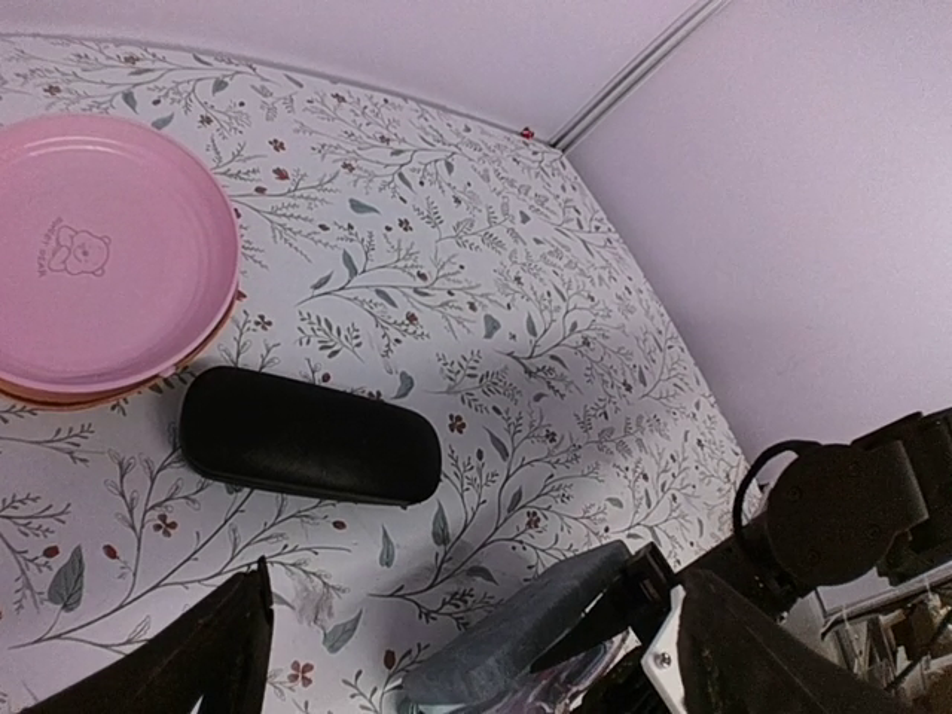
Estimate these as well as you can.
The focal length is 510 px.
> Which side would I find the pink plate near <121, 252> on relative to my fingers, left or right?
left
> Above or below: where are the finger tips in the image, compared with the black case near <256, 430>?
below
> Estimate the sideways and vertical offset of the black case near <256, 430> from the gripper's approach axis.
11.2 cm left, 5.5 cm down
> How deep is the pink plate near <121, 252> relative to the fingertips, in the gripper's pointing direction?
18.7 cm
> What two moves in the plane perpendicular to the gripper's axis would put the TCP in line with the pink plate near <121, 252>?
21.0 cm left, 3.2 cm up
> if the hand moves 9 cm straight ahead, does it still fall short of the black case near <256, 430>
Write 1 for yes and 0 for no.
1
